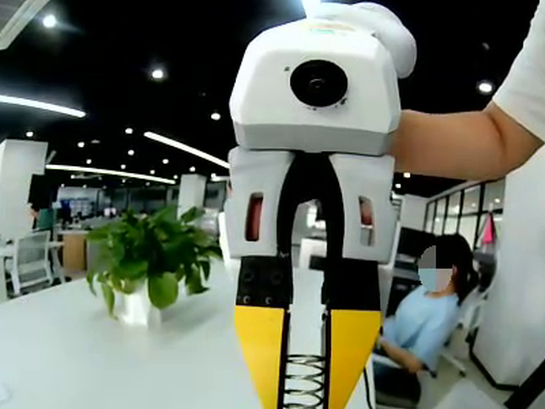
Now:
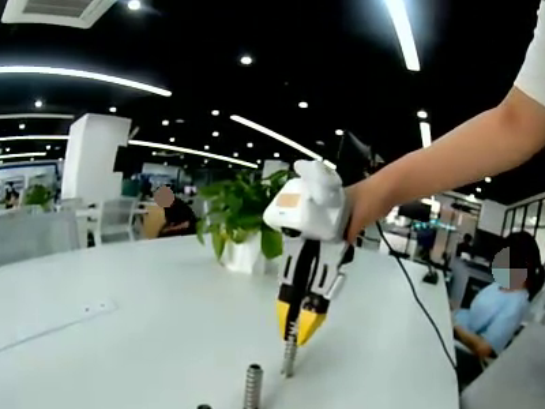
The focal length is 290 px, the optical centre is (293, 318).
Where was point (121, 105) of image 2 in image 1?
[38, 129]
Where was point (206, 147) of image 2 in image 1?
[123, 167]
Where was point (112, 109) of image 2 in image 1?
[29, 134]
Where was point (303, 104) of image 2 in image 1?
[215, 115]
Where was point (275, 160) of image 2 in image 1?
[192, 174]
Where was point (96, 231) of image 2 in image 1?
[13, 271]
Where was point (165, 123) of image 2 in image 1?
[81, 145]
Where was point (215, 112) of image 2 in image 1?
[129, 130]
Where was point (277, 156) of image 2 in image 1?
[193, 170]
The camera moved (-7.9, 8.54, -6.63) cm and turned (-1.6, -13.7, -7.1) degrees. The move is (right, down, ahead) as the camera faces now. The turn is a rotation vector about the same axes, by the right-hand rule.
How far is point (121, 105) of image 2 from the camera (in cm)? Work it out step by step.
Same point in image 1: (38, 129)
Lens distortion: too large to triangulate
Depth ≈ 353.3 cm
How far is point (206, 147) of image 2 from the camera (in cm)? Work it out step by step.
Same point in image 1: (123, 167)
Lens distortion: too large to triangulate
Depth ≈ 551.8 cm
